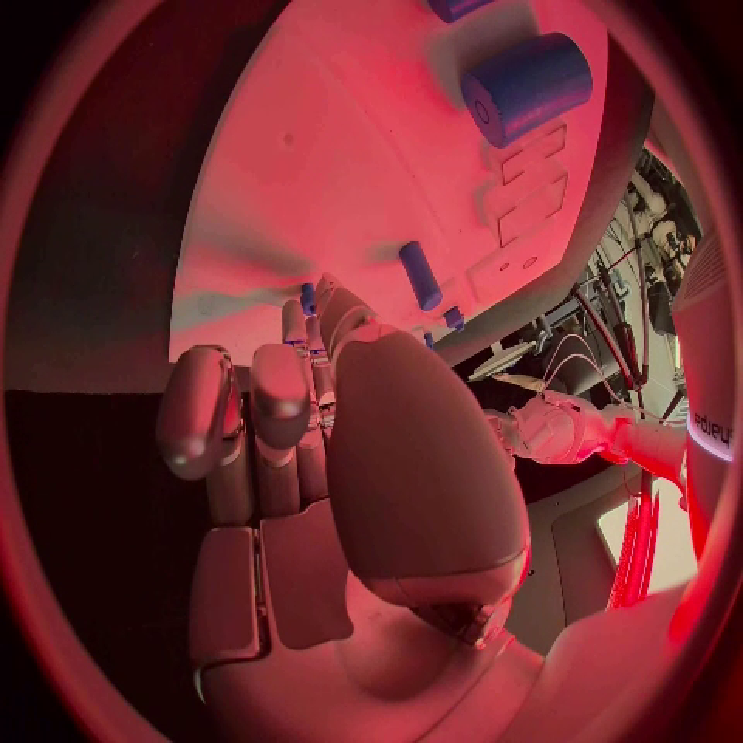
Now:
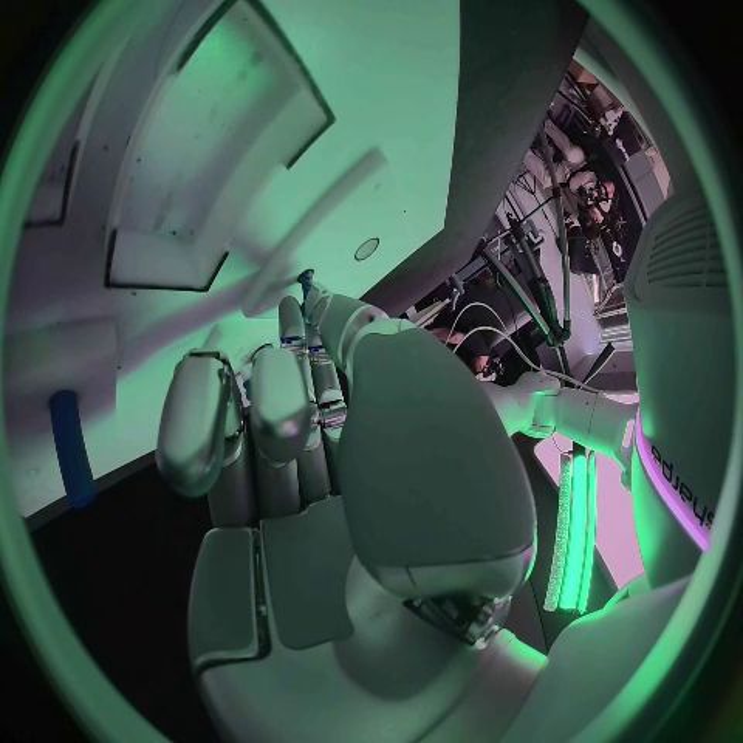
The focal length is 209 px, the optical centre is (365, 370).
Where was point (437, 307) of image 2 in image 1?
[522, 348]
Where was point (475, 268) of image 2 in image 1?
[565, 312]
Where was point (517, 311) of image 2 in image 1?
[600, 363]
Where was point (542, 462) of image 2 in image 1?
[603, 534]
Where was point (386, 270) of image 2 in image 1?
[524, 283]
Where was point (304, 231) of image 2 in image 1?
[519, 241]
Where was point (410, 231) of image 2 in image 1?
[545, 259]
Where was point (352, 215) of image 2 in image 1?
[535, 241]
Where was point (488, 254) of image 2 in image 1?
[580, 295]
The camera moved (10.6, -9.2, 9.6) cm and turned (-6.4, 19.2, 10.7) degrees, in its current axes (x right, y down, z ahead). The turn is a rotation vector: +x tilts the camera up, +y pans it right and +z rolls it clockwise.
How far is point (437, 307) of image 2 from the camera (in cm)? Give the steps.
Same point in image 1: (522, 348)
Lens distortion: too large to triangulate
Depth by eye ~ 144.9 cm
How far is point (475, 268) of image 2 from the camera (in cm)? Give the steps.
Same point in image 1: (565, 312)
Lens distortion: too large to triangulate
Depth by eye ~ 117.2 cm
